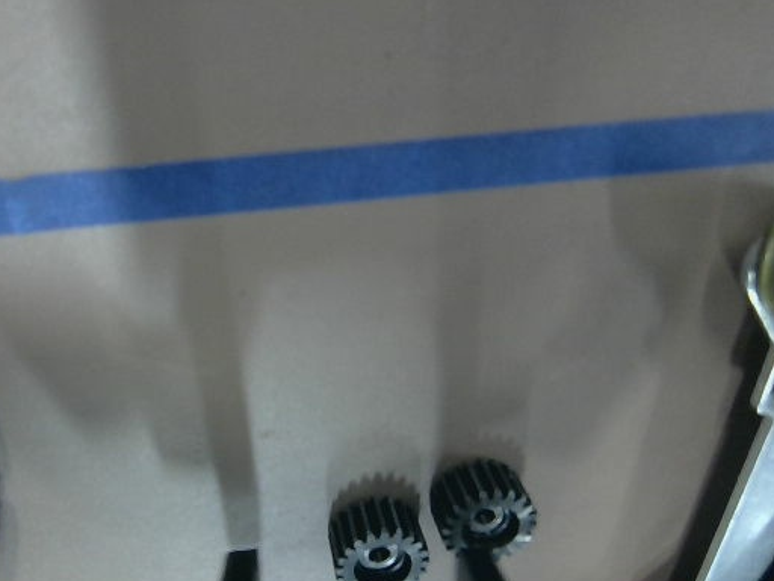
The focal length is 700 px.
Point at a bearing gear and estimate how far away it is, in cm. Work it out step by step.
Pixel: (378, 543)
Edge pixels: (333, 556), (422, 537)
Size in pixels = √((422 − 333)² + (556 − 537)²) = 91 px
Real size ≈ 2.0 cm
Depth = focal length × real size ÷ size in pixels = 700 × 2.0 ÷ 91 = 15.4 cm
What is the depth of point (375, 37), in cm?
11.2
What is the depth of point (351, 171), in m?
0.122
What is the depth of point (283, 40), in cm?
11.1
